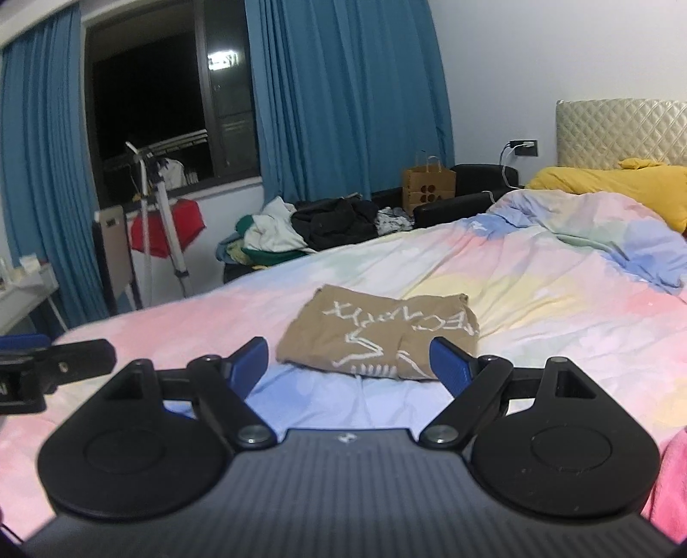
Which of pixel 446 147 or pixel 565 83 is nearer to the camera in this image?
pixel 565 83

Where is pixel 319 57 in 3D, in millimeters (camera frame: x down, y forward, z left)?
(-1282, 1611, 183)

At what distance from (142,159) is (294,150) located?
2.947 feet

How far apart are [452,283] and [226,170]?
1.825 meters

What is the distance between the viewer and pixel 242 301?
637mm

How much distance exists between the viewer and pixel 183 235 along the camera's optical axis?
1413 millimetres

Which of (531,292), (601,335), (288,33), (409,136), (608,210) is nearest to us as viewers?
(601,335)

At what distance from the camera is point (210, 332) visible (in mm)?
543

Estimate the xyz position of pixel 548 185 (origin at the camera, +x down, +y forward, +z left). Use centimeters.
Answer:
(-32.3, 101.7, -76.0)

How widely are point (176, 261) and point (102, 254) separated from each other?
34.3 cm

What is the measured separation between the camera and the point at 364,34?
1643mm

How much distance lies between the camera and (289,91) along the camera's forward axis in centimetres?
164.6

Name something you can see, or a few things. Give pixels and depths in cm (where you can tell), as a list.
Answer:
- yellow plush pillow (614, 184): 83.0 cm
- dark couch (467, 189)
- brown paper bag (427, 184): 176.4 cm

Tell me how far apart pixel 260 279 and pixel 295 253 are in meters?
0.663

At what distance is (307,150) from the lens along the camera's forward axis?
5.820 ft

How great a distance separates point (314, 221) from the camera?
1.424 m

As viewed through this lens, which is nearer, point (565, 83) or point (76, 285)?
point (565, 83)

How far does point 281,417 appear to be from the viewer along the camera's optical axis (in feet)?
1.103
